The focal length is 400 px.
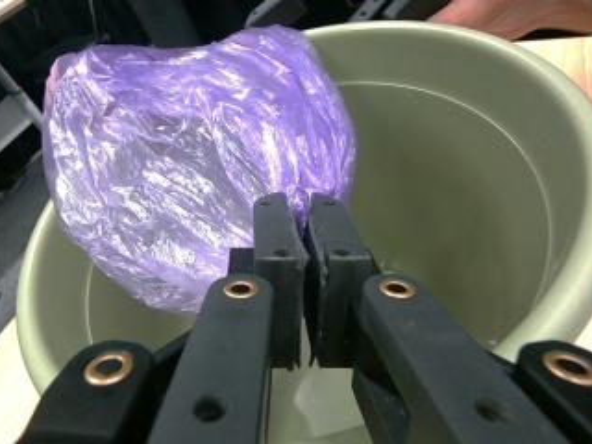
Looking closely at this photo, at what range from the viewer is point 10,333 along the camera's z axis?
1.297 ft

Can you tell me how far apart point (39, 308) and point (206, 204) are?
0.238 ft

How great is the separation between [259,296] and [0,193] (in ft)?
7.386

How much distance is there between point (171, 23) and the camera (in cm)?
132.5

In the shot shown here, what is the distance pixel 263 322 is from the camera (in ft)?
0.214

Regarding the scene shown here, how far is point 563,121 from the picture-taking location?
0.457ft

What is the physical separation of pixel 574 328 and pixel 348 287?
0.043 meters

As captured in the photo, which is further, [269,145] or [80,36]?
[80,36]

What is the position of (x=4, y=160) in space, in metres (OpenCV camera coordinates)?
(-1.420, -0.303, 1.823)

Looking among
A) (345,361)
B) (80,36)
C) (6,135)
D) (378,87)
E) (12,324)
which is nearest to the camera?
(345,361)

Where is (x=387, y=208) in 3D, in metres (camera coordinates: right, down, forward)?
(0.056, -0.009, 0.253)

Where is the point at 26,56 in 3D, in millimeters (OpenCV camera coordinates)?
(-1285, -793, 1793)

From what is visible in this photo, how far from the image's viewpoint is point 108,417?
0.049m

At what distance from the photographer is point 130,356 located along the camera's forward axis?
60mm

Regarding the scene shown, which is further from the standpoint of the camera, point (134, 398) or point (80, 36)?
point (80, 36)

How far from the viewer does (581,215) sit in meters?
0.115

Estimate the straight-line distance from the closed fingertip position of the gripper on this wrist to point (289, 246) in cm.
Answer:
2.7

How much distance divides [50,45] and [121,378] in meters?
2.347

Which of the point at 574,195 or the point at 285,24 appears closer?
the point at 574,195

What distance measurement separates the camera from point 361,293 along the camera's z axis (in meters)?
0.078

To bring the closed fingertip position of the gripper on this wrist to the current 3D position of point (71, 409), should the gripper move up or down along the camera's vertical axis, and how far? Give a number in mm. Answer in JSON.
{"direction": "down", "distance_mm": 18}

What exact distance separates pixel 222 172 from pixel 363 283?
0.252ft

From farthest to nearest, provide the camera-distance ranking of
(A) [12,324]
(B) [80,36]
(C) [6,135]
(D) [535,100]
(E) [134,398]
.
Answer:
(B) [80,36]
(C) [6,135]
(A) [12,324]
(D) [535,100]
(E) [134,398]

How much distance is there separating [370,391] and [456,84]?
0.161 m

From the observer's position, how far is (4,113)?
1686 mm

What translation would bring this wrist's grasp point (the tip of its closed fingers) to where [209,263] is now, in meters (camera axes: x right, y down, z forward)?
(-0.030, 0.008, 0.022)

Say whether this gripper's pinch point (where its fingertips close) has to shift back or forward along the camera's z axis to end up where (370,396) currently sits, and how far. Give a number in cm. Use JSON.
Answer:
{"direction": "back", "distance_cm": 3.6}
